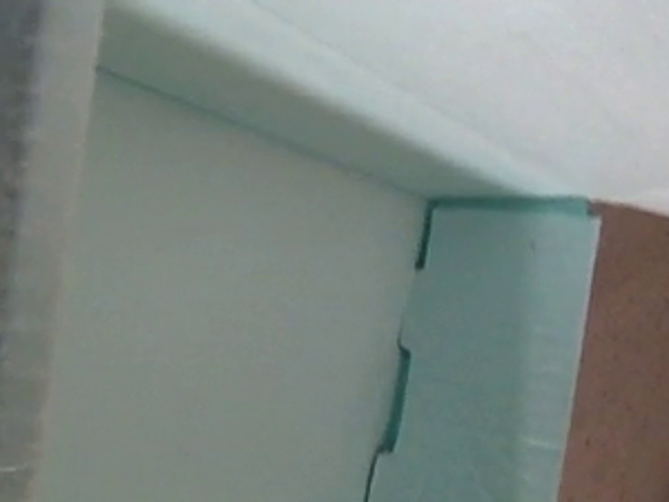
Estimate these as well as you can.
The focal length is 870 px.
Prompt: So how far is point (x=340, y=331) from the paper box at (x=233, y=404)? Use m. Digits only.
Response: 0.037

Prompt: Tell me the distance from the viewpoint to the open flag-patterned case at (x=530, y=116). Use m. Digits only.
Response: no open flag-patterned case in this image

